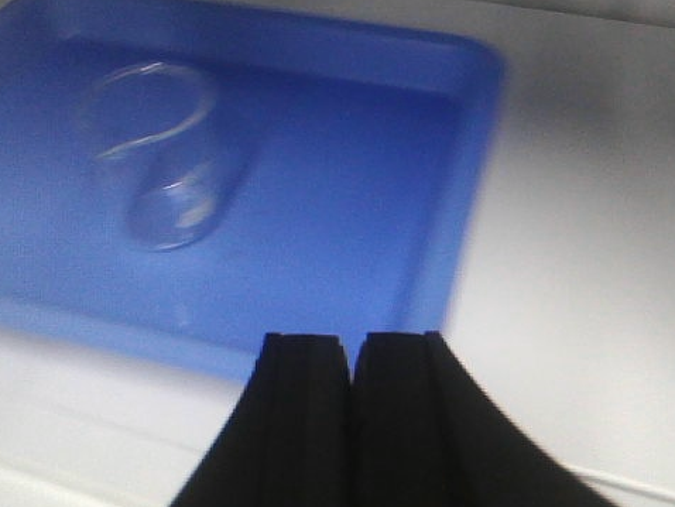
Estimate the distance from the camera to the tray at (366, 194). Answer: 37.3 centimeters
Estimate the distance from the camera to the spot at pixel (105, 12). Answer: 47.0 centimeters
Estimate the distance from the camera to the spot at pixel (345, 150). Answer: 39.6 centimeters
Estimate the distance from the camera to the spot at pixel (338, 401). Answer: 9.5 centimeters
